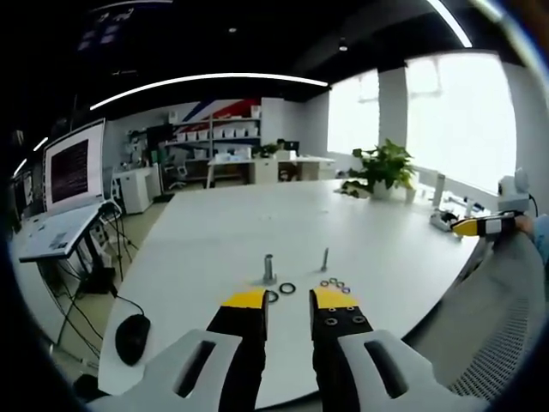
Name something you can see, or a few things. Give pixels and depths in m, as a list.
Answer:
- thick bolt [268, 269]: 0.359 m
- thinner threaded stud [325, 259]: 0.406 m
- white table [232, 227]: 0.611 m

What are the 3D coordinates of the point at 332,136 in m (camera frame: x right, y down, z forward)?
(1.155, -1.858, 4.248)

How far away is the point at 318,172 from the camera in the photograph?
336.4 centimetres

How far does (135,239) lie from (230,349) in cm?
272.4

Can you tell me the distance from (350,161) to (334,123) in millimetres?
1184

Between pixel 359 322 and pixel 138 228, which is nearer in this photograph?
pixel 359 322

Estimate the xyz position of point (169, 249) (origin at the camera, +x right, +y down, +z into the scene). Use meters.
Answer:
(-0.351, 0.118, 0.456)

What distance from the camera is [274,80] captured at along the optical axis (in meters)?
4.485

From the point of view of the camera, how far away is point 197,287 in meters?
0.335

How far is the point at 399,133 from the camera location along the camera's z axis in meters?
2.264

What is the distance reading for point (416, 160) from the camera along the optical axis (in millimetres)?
2072

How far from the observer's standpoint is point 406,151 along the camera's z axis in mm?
840

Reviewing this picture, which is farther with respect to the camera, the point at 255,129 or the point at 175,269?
the point at 255,129

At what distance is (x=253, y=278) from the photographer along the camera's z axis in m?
0.382

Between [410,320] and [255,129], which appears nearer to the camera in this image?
[410,320]

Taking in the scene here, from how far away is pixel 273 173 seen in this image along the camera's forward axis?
320.1 centimetres

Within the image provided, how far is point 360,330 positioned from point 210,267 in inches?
16.42

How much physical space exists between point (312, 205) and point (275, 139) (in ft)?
17.162
